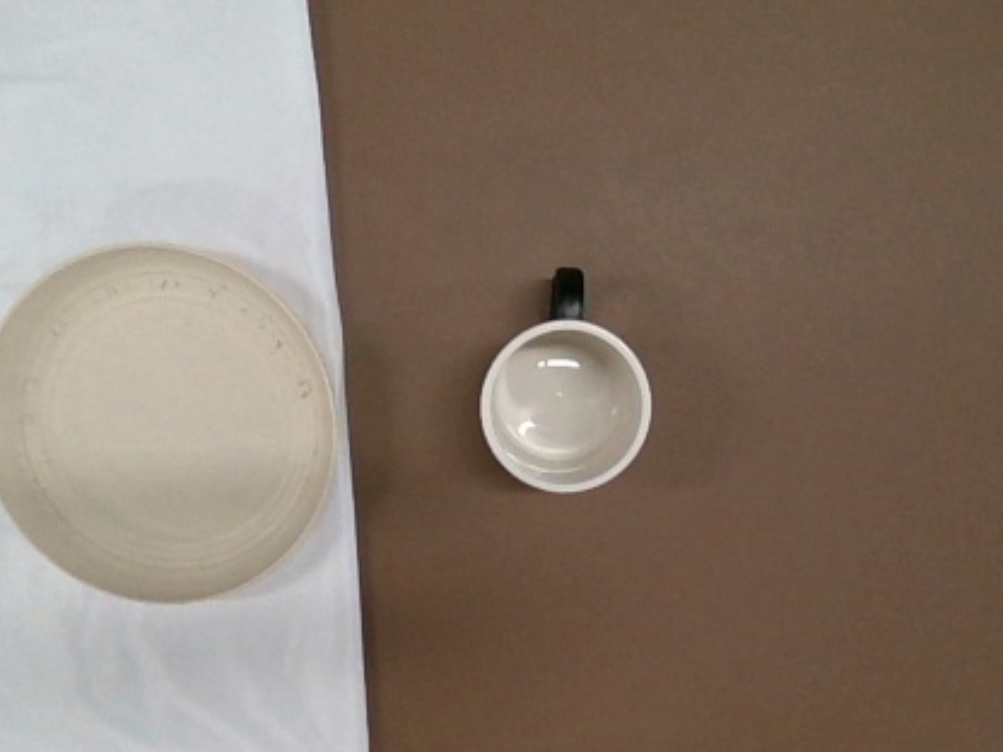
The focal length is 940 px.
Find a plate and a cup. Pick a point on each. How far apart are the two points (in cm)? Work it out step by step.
Plate: at (157, 408), depth ≈ 60.3 cm
Cup: at (565, 391), depth ≈ 60.2 cm
Difference across the image ≈ 26.4 cm
Depth difference = 60.3 - 60.2 = 0.1 cm
Straight-line distance = √(difference across the image² + depth difference²) = √(26.4² + 0.1²) = 26.4 cm
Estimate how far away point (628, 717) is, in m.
0.644
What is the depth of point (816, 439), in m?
0.609
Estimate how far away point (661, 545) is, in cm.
62.3
